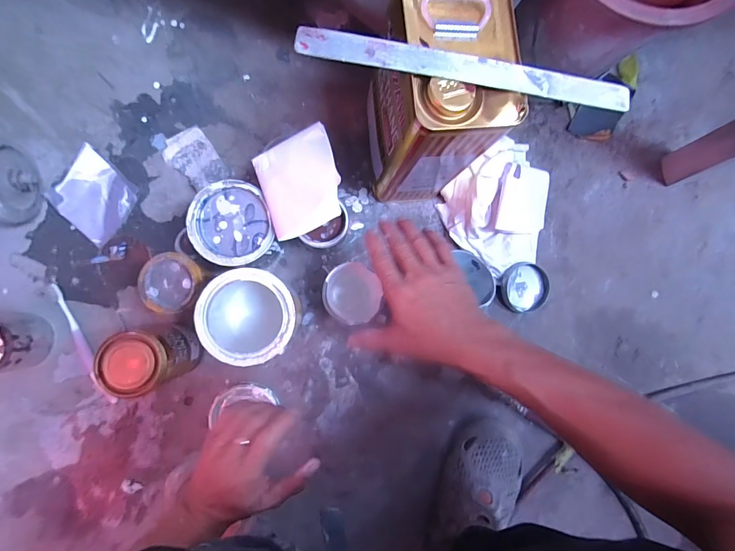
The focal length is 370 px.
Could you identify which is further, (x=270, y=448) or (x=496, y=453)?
(x=496, y=453)

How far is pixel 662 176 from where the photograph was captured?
0.64 m

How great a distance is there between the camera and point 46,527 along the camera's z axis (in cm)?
49.1

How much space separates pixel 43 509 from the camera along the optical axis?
1.613 feet

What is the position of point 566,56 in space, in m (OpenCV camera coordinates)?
(0.273, -0.301, 0.507)

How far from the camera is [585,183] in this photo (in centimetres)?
62.4

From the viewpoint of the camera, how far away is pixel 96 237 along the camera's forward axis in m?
0.52

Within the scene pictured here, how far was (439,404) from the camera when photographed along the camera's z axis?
559mm

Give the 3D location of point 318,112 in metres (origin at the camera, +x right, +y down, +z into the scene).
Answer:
(-0.074, -0.249, 0.565)

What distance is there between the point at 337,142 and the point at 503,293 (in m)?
0.34

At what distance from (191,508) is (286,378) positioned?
20.0 cm

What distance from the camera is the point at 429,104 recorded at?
32.7cm

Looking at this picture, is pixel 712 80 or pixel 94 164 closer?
pixel 94 164

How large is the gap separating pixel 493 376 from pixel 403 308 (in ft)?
0.34

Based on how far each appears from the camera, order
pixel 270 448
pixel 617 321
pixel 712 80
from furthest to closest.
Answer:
pixel 712 80, pixel 617 321, pixel 270 448

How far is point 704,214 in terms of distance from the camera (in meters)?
0.65

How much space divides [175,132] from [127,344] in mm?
323

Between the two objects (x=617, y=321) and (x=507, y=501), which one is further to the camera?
(x=617, y=321)

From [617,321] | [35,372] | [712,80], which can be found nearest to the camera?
[35,372]

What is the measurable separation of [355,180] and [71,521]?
618 millimetres

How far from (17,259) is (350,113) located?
516 millimetres

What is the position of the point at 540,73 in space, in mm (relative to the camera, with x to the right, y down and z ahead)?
(158, -185, 337)

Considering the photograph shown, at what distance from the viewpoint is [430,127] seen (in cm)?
32.5
